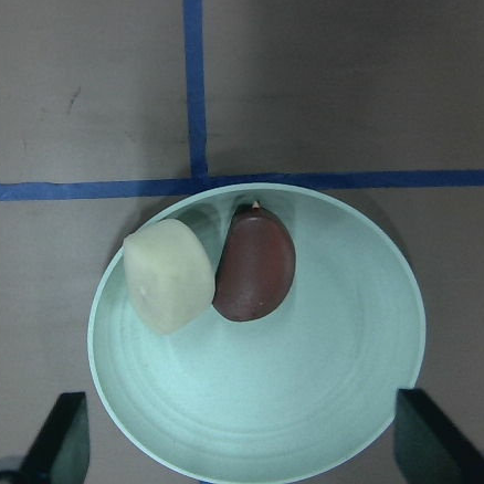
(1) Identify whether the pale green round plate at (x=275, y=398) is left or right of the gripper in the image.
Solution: Right.
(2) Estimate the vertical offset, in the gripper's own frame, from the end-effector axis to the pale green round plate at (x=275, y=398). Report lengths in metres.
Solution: The gripper should go 0.080 m down.
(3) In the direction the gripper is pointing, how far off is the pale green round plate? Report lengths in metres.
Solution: Still 0.172 m.
